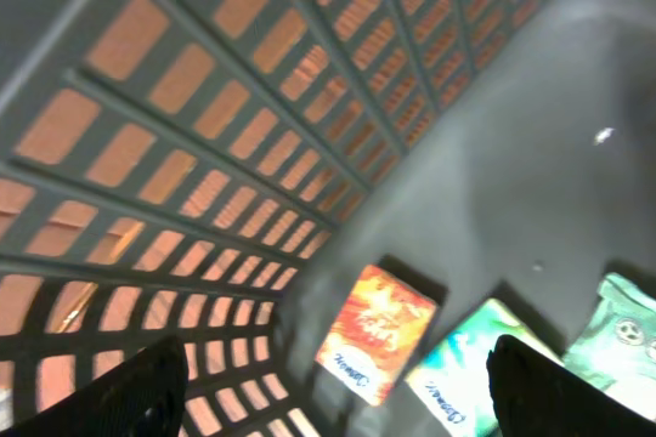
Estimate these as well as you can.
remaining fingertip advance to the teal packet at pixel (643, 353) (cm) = 7.5
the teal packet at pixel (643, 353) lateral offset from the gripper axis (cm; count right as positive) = 15.5
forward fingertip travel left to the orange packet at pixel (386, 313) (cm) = 12.6
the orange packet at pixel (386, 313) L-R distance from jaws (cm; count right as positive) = 3.3
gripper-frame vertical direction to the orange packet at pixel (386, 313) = down
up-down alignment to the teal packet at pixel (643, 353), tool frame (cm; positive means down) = 7.4
